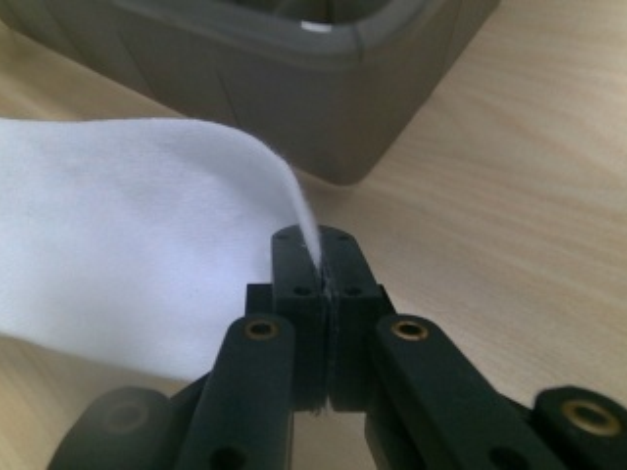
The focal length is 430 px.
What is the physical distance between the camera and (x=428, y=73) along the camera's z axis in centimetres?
17.8

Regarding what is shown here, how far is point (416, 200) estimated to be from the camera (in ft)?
0.579

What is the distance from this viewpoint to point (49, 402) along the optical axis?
5.78 inches

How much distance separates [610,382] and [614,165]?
0.283ft

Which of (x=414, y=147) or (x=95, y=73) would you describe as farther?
(x=95, y=73)

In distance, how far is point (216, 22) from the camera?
0.121 m

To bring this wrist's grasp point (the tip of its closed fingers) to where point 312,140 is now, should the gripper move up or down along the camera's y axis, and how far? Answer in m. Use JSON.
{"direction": "up", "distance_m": 0.044}

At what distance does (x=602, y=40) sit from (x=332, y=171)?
5.82 inches

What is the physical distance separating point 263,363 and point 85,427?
0.025m

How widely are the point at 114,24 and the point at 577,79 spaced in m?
0.203

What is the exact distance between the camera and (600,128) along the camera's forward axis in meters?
0.187

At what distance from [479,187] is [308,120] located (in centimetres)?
7.6

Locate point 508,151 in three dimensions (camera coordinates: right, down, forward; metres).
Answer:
(0.080, -0.035, 0.185)

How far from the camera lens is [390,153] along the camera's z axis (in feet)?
0.621

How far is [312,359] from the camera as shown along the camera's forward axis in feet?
0.263

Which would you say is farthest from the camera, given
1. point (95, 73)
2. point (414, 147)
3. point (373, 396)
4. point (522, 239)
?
point (95, 73)

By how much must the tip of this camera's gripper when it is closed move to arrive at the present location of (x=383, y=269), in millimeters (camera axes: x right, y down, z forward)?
(28, 4, 50)

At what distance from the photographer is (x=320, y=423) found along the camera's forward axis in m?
0.138

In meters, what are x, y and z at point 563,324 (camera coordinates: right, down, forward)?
(0.082, 0.029, 0.149)

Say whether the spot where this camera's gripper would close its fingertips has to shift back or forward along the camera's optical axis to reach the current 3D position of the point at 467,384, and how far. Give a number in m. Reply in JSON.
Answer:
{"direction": "back", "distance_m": 0.053}

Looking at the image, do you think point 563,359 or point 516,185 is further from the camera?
point 516,185

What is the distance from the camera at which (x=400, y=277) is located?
0.526 feet

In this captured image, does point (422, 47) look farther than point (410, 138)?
No

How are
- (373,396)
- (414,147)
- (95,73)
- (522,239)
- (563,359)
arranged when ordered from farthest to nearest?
(95,73) → (414,147) → (522,239) → (563,359) → (373,396)

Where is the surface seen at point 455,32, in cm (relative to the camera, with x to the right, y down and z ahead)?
(5.8, -8.4, 18.2)

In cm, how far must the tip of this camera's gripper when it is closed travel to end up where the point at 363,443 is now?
6.3

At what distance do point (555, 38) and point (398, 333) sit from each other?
0.680 feet
